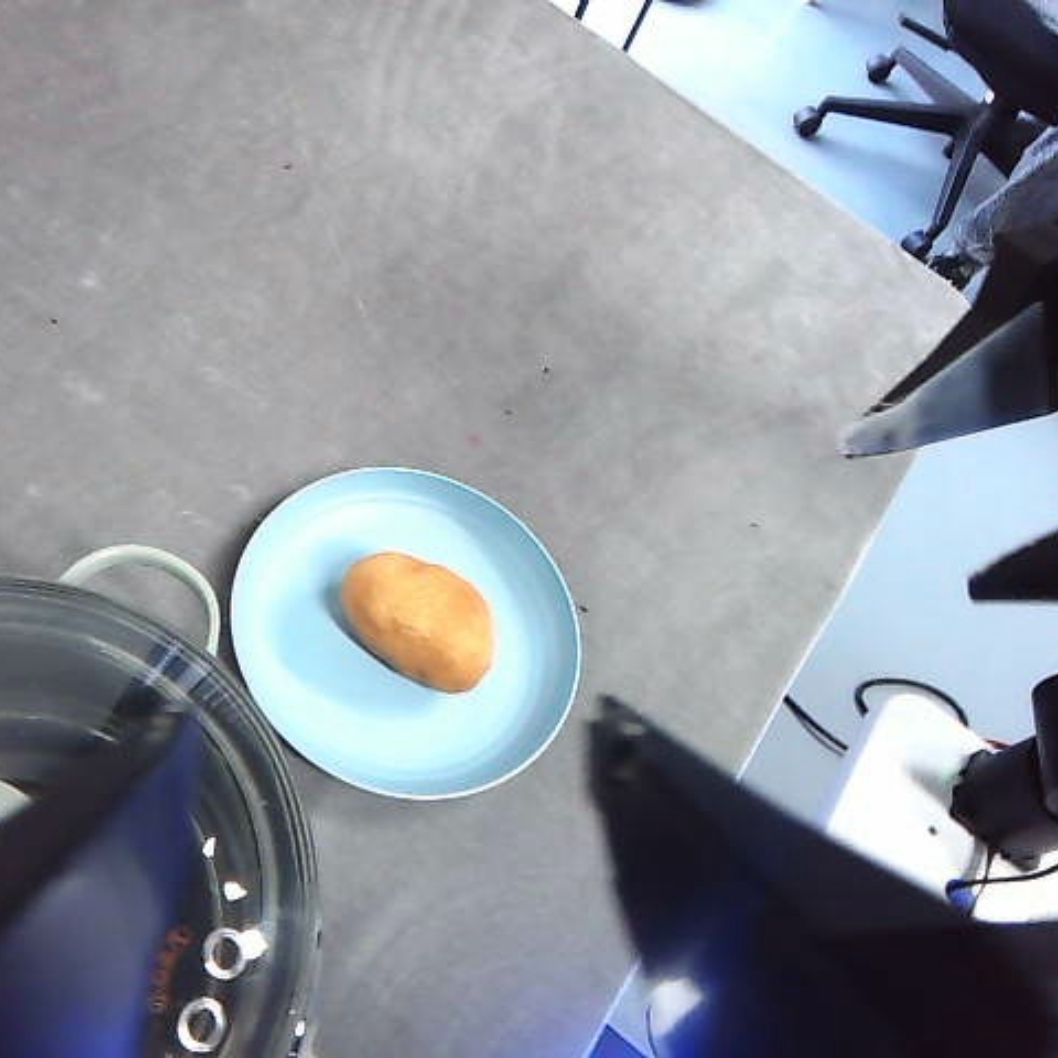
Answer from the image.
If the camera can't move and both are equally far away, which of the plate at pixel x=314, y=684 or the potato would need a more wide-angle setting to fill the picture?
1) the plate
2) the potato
1)
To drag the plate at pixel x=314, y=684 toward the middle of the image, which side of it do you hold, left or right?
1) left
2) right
2)
